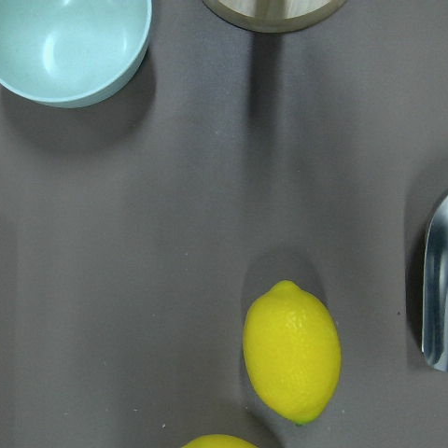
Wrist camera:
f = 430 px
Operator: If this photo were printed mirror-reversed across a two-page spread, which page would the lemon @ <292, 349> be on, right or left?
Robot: left
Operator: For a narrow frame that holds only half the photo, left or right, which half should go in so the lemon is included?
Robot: right
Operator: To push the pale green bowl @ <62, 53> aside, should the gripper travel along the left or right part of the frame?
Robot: left
